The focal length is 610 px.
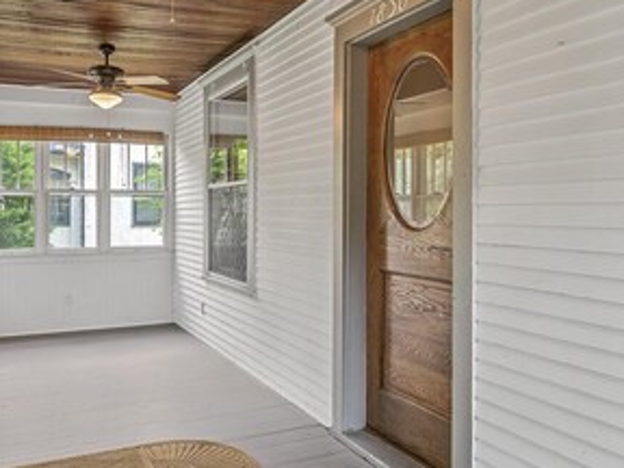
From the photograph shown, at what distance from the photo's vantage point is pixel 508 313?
244 centimetres

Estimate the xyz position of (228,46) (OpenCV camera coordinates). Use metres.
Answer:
(-0.70, -1.54, 4.96)

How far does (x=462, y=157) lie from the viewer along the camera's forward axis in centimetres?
264

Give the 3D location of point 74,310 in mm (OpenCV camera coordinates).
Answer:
(-2597, 832, 6525)

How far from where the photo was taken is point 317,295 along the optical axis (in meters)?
3.95

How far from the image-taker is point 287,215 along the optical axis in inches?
172

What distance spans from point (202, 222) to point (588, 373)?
446cm

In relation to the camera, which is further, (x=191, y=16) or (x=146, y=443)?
(x=191, y=16)

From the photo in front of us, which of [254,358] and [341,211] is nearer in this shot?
[341,211]

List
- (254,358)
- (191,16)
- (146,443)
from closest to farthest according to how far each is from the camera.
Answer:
(146,443) < (191,16) < (254,358)

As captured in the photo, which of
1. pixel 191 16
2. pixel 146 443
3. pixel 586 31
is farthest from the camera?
pixel 191 16

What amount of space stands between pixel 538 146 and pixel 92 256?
5430 millimetres

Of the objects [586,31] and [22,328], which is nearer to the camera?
[586,31]

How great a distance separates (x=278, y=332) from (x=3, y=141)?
3.89 m

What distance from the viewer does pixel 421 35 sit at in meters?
3.13

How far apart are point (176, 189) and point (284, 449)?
4048 mm

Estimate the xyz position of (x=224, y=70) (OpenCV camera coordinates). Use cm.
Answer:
(-79, -145, 536)

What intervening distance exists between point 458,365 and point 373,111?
1.55 metres

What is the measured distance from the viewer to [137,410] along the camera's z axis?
4050 mm

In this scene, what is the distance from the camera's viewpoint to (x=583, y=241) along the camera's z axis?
2.12m

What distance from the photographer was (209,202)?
19.3 ft

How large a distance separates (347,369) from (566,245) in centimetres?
177

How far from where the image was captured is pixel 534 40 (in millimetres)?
2312
